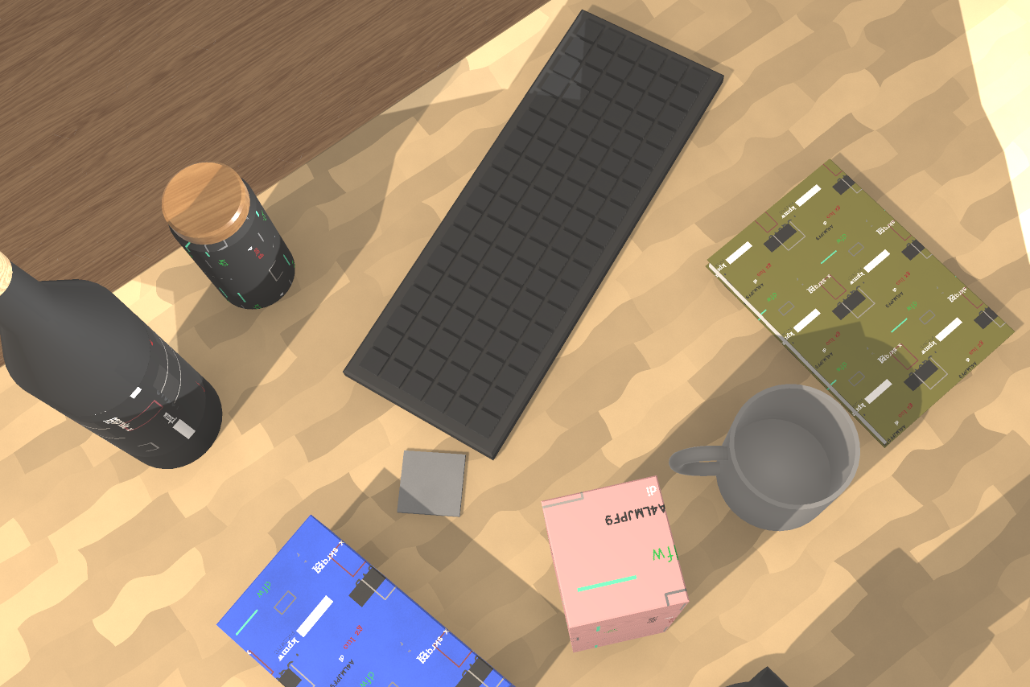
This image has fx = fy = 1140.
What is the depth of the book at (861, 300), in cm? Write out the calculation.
True span: about 18.6 cm
Edge pixels: (770, 207), (949, 390)
Apparent span = sqrt((949 - 770)^2 + (390 - 207)^2) = 256 px
Depth = focal length * true span / apparent span = 1140 * 18.6 / 256 = 82.8 cm
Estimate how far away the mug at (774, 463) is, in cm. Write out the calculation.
True span: about 10.3 cm
Edge pixels: (724, 500), (846, 412)
Apparent span = sqrt((846 - 724)^2 + (500 - 412)^2) = 150 px
Depth = focal length * true span / apparent span = 1140 * 10.3 / 150 = 78.3 cm
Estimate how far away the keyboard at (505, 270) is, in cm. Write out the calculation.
True span: about 35.7 cm
Edge pixels: (417, 416), (646, 39)
Apparent span = sqrt((646 - 417)^2 + (416 - 39)^2) = 441 px
Depth = focal length * true span / apparent span = 1140 * 35.7 / 441 = 92.3 cm
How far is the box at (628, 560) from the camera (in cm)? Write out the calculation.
True span: about 6.5 cm
Edge pixels: (556, 577), (675, 550)
Apparent span = sqrt((675 - 556)^2 + (577 - 550)^2) = 122 px
Depth = focal length * true span / apparent span = 1140 * 6.5 / 122 = 60.7 cm
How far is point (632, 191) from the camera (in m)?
0.875
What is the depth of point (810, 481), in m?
0.809
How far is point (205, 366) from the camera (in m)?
0.868
